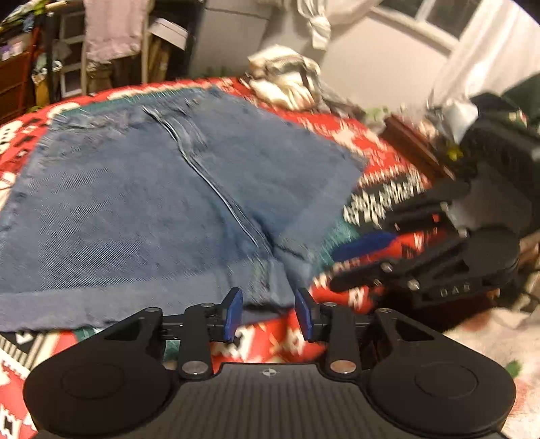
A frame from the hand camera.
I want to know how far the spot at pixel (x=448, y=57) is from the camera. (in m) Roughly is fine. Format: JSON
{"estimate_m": 0.74}
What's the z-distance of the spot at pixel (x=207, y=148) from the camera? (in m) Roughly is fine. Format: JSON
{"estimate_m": 0.29}
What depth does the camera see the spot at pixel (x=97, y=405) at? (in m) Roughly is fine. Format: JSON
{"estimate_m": 0.04}
